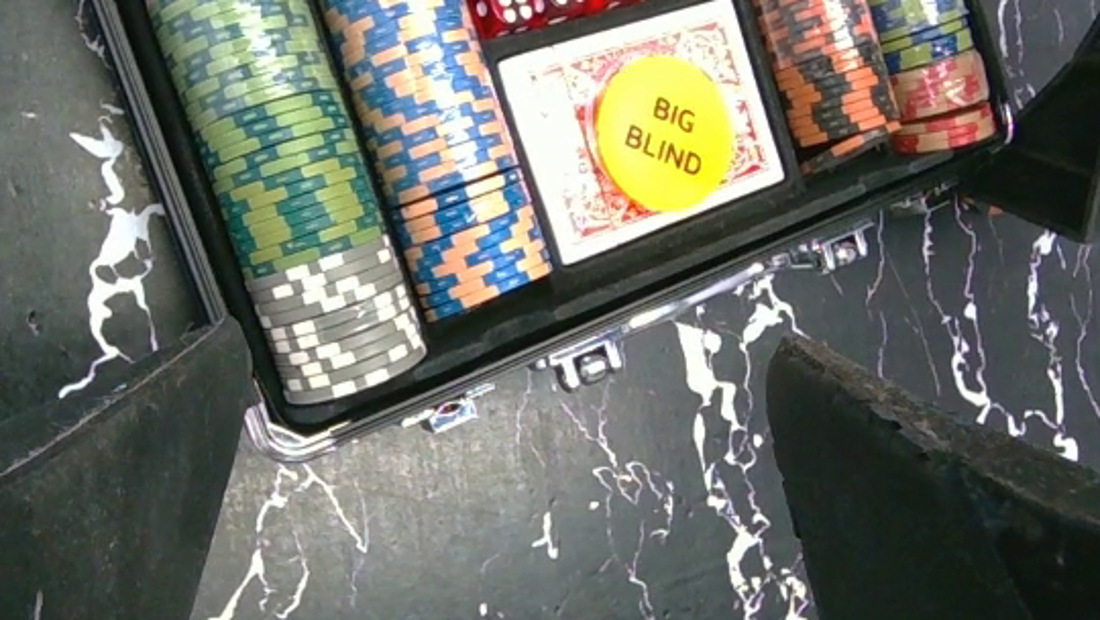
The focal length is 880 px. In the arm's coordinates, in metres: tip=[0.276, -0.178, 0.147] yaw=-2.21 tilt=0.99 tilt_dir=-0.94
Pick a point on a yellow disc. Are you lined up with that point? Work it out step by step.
Yellow disc: at (665, 119)
Going straight down, the gripper lands at: (372, 329)
Error right in the picture: about 0.094 m
Error up in the picture: about 0.064 m
Picture right, in the arm's axes = (cos(yaw), sin(yaw)) = (cos(-2.21), sin(-2.21)) = (-0.597, -0.803)
Picture up, in the arm's axes = (-sin(yaw), cos(yaw)) = (0.803, -0.597)
Move = error right * picture right + error up * picture up = 0.094 * (-0.597, -0.803) + 0.064 * (0.803, -0.597) = (-0.005, -0.114) m
Goal = tip + move = (0.276, -0.178) + (-0.005, -0.114) = (0.271, -0.292) m
Distance to move = sqrt((-0.005)^2 + (-0.114)^2) = 0.114 m
Lined up (within 0.02 m)? 0.114 >= 0.02, so no
